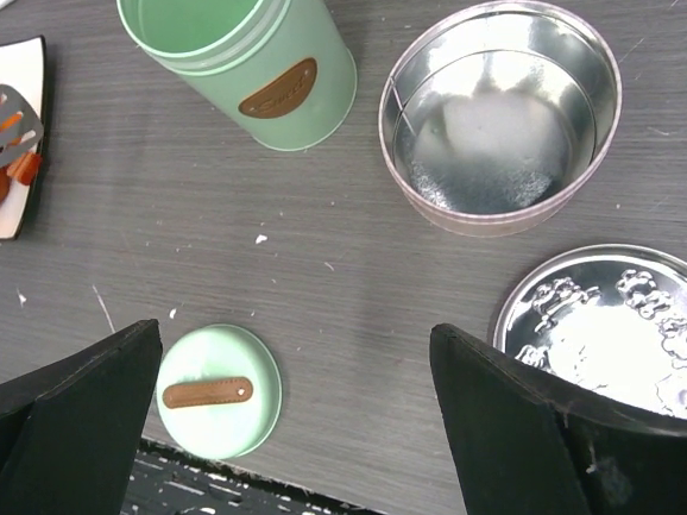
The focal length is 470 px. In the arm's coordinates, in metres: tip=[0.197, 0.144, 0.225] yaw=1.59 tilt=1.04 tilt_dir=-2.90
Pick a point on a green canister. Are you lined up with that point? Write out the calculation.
Green canister: at (212, 99)
Going straight down, the gripper lands at: (402, 332)
Offset right in the picture ≈ -0.102 m
Offset up in the picture ≈ 0.152 m
Picture right, in the arm's axes = (cos(yaw), sin(yaw)) = (cos(1.59), sin(1.59)) = (-0.019, 1.000)
Picture up, in the arm's axes = (-sin(yaw), cos(yaw)) = (-1.000, -0.019)
Move = offset right × picture right + offset up × picture up = -0.102 × (-0.019, 1.000) + 0.152 × (-1.000, -0.019) = (-0.150, -0.105) m
New position = tip + move = (0.197, 0.144) + (-0.150, -0.105) = (0.047, 0.039) m
Distance to move = √((-0.150)² + (-0.105)²) = 0.183 m
Lined up (within 0.02 m)? 0.183 ≥ 0.02, so no
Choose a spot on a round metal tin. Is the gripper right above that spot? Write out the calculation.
Round metal tin: at (499, 219)
Going straight down, the gripper lands at: (402, 332)
Offset right in the picture ≈ 0.068 m
Offset up in the picture ≈ 0.066 m
Picture right, in the arm's axes = (cos(yaw), sin(yaw)) = (cos(1.59), sin(1.59)) = (-0.019, 1.000)
Picture up, in the arm's axes = (-sin(yaw), cos(yaw)) = (-1.000, -0.019)
Move = offset right × picture right + offset up × picture up = 0.068 × (-0.019, 1.000) + 0.066 × (-1.000, -0.019) = (-0.067, 0.067) m
New position = tip + move = (0.197, 0.144) + (-0.067, 0.067) = (0.130, 0.211) m
Distance to move = √((-0.067)² + 0.067²) = 0.095 m
Lined up (within 0.02 m)? 0.095 ≥ 0.02, so no
